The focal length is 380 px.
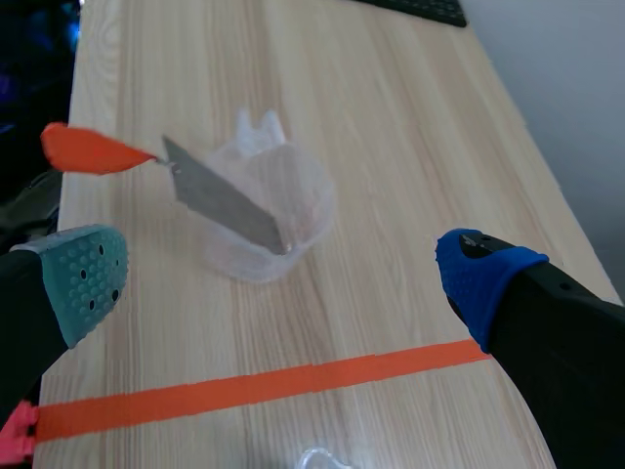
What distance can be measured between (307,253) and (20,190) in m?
0.927

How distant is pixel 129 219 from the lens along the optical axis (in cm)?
30.4

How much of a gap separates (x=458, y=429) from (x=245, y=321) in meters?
0.199

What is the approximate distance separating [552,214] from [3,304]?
56.4 centimetres

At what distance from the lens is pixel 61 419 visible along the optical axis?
0.231m

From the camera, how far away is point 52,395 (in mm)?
235

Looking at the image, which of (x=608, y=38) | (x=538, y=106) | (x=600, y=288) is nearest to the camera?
(x=600, y=288)

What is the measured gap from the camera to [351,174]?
410 mm

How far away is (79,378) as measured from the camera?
24.4cm

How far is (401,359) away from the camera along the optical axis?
32.9cm

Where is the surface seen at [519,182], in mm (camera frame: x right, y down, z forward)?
(268, -67, 506)

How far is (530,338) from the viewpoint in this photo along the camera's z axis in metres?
0.079

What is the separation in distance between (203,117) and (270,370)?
249mm

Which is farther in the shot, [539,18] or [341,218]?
[539,18]

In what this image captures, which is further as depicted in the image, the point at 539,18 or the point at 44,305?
the point at 539,18

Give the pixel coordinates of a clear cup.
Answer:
[304, 194]

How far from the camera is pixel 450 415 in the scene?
0.320 m

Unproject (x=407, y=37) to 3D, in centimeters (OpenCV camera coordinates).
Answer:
(13.8, -30.0, 58.4)
